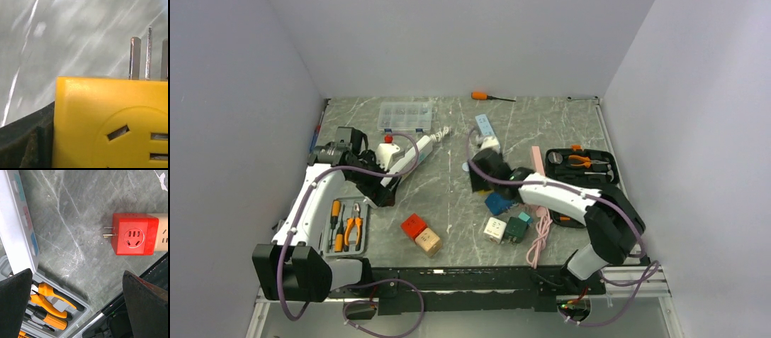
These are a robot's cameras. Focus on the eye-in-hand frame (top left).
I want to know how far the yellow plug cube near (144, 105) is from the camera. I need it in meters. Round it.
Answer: 0.09 meters
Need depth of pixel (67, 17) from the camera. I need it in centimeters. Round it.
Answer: 24 centimeters
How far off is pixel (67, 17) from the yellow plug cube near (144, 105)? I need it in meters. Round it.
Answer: 0.16 meters
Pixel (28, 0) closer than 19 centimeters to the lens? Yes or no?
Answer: No
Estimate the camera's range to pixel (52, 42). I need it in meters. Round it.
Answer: 0.24 meters
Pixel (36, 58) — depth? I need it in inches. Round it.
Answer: 10 inches
